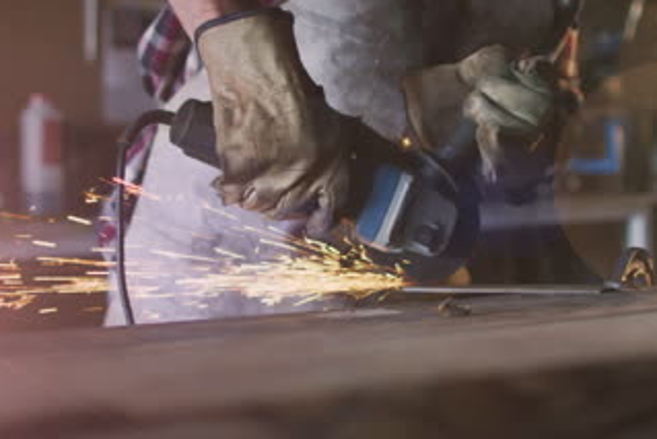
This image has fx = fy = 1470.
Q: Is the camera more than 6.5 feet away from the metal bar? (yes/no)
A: No.
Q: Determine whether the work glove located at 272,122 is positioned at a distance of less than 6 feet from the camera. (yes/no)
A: Yes.
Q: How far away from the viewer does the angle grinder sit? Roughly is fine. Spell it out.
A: Four feet.
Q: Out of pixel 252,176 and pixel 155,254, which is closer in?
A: Pixel 252,176.
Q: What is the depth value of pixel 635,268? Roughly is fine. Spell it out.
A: Five feet.
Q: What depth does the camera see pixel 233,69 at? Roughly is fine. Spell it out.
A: Four feet.
